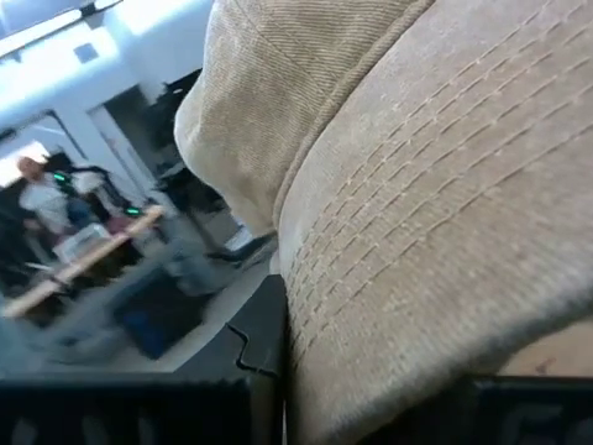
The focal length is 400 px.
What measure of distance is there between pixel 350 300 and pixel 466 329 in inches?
0.84

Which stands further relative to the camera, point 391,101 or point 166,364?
point 166,364

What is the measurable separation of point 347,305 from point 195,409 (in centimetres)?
4.4

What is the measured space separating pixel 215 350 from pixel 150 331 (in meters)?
3.151

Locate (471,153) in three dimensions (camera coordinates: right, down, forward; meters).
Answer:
(0.030, -0.012, 0.071)

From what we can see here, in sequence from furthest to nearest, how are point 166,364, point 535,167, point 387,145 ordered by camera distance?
1. point 166,364
2. point 387,145
3. point 535,167

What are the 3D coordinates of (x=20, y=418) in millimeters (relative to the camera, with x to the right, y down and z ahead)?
(-25, 18, 33)

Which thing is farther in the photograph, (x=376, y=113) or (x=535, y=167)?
(x=376, y=113)

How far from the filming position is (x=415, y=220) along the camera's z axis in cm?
7.2

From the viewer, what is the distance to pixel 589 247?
5.5 cm

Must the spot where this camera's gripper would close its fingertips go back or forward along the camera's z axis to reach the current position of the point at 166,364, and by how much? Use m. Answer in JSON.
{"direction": "forward", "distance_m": 2.734}

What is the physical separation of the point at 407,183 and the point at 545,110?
2.4 centimetres

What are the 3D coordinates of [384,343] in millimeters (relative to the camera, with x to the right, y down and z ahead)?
(14, 19, 65)

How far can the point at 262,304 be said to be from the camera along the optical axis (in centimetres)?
8.5

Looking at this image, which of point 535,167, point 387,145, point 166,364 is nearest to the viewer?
point 535,167

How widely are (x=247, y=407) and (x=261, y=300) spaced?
4.5 cm

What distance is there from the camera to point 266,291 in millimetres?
94

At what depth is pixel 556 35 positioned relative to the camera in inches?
2.74

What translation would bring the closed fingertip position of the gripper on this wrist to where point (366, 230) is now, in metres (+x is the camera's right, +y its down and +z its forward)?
(0.012, -0.019, -0.031)

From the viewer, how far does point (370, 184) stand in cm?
8.4

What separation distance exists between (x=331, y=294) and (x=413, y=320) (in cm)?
1.8

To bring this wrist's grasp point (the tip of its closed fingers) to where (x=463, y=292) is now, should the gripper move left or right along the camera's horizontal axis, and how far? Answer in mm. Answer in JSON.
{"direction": "right", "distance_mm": 23}

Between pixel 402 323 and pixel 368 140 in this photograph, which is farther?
pixel 368 140

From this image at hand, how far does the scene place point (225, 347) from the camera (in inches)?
2.59

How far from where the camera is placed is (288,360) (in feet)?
0.264

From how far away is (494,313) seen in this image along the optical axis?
0.189ft

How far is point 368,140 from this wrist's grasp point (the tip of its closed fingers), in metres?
0.045
